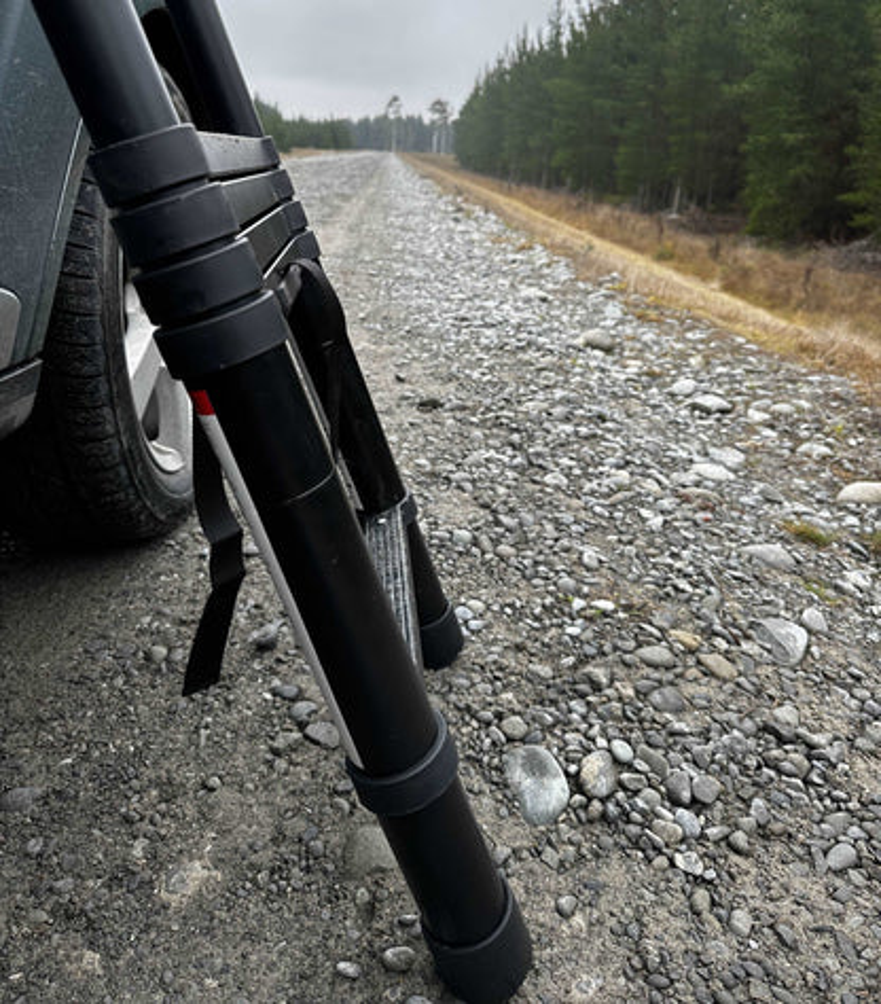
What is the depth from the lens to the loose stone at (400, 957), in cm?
138.5
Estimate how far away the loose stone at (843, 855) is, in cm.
166.2
